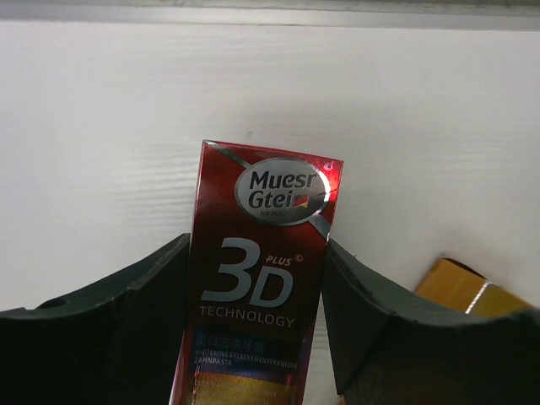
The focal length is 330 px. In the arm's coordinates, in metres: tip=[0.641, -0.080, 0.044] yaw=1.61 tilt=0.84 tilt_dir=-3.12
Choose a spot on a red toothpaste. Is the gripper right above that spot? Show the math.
Red toothpaste: at (265, 206)
Spot straight below the gripper: (257, 244)
Error right in the image: about 0.004 m
Error up in the image: about 0.019 m
Image right, in the arm's axes = (cos(yaw), sin(yaw)) = (cos(1.61), sin(1.61)) = (-0.039, 0.999)
Image up, in the arm's axes = (-sin(yaw), cos(yaw)) = (-0.999, -0.039)
Move = error right * image right + error up * image up = 0.004 * (-0.039, 0.999) + 0.019 * (-0.999, -0.039) = (-0.019, 0.003) m
Goal = tip + move = (0.641, -0.080) + (-0.019, 0.003) = (0.622, -0.077) m
Distance to move = sqrt((-0.019)^2 + 0.003^2) = 0.019 m
Lined up (within 0.02 m)? 0.019 < 0.02, so yes
